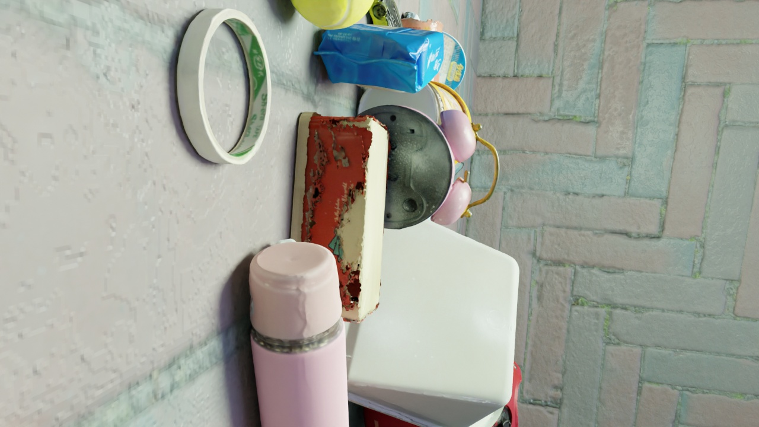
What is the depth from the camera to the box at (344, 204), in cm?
46.3
